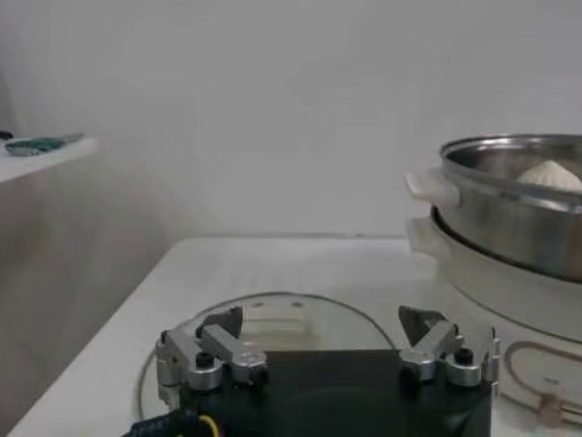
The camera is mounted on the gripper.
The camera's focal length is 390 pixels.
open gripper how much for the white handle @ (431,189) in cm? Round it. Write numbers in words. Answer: Four centimetres
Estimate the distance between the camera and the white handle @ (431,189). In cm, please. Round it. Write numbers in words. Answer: Thirty-nine centimetres
